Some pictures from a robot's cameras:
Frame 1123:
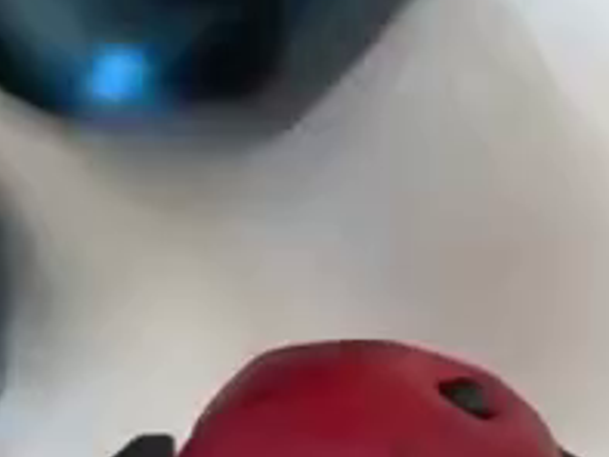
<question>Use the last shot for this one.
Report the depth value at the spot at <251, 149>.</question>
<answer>136 millimeters</answer>
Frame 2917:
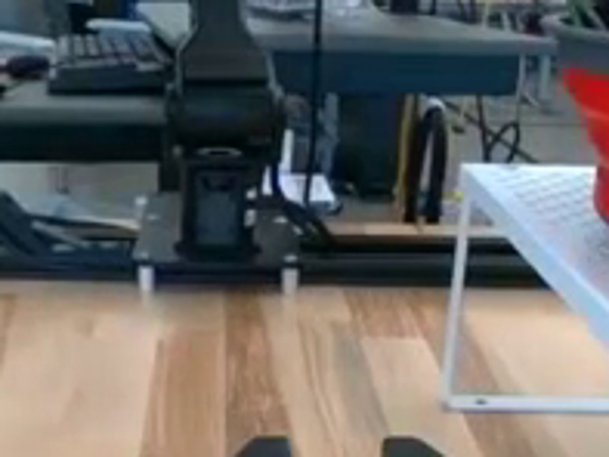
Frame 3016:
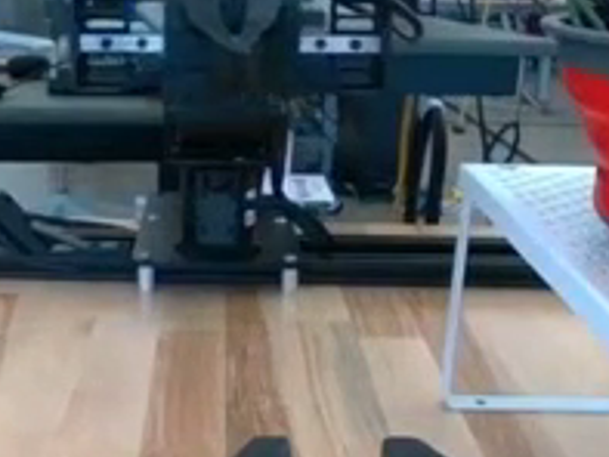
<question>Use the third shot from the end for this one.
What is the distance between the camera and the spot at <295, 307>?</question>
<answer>139 millimeters</answer>
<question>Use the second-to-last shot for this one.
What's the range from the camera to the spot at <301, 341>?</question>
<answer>657 millimeters</answer>
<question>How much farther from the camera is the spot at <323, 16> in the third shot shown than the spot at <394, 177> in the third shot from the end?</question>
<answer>473 millimeters</answer>
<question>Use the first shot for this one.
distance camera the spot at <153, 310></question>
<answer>143 millimeters</answer>
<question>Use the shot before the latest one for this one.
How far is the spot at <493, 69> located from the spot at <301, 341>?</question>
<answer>657 millimeters</answer>
